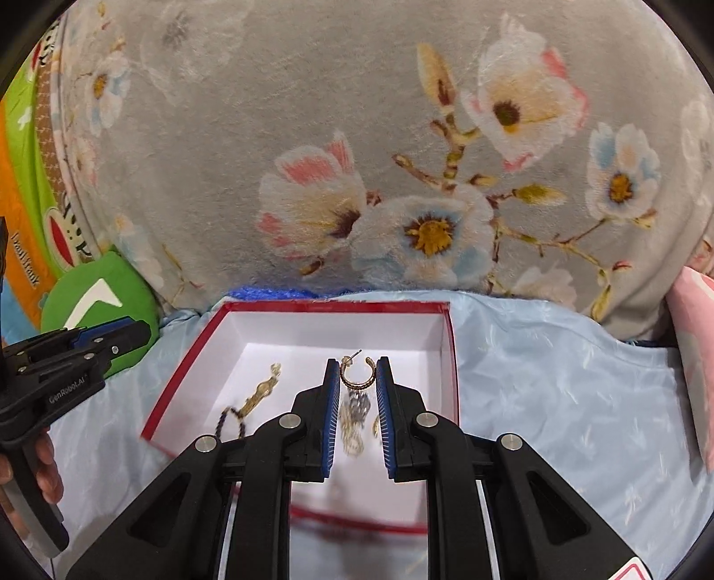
If you measured from the camera, how much farther would the surface at column 247, row 322 be than the surface at column 251, row 416?
3.2 in
How much distance separates the camera from the light blue sheet at column 557, row 402?
10.8 in
If you measured straight from the red box at column 188, row 379 to the light blue sheet at column 557, row 402 with a ruler, what would you get?
19.2 in
What's the depth of the red box at column 188, row 379 in this frame?
12.1 in
How far into the scene is the surface at column 232, row 297, counting from the camera?
18.0 in
Measured from the camera, is the surface at column 451, row 86 farther than the surface at column 532, row 429?
no
From where this photo was taken, how far away is the surface at column 179, row 103?
10.0 in
the depth at the surface at column 249, row 79?
9.4 in
